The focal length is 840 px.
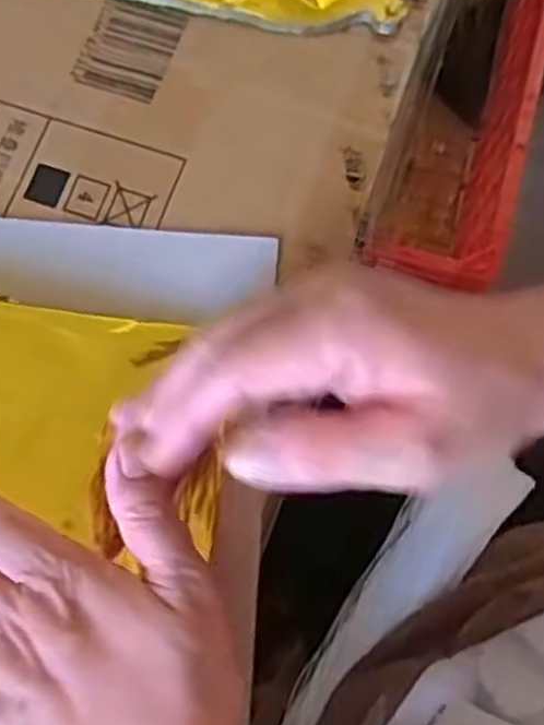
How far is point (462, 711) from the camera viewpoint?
0.348 meters

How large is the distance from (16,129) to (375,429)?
0.221 meters

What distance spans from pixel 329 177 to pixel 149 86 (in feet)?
0.303

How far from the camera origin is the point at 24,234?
1.138 feet

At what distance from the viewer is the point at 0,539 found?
0.277m

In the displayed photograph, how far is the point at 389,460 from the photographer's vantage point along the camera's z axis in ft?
0.820

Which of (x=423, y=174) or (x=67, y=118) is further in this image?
(x=423, y=174)

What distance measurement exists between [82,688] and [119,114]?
0.810 ft

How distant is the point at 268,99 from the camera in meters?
0.392

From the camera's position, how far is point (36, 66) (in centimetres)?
38.0

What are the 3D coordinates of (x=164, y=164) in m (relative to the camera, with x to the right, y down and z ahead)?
(-0.049, -0.086, 0.369)

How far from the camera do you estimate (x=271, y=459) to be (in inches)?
10.17

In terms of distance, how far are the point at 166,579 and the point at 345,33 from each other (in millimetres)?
267

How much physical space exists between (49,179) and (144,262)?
0.192ft

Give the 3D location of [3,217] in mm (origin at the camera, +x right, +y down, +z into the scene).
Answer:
(-115, -61, 349)

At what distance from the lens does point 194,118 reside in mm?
383

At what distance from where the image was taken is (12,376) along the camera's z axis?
1.034 ft

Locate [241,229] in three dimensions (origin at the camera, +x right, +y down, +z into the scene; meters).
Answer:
(-0.015, -0.056, 0.363)
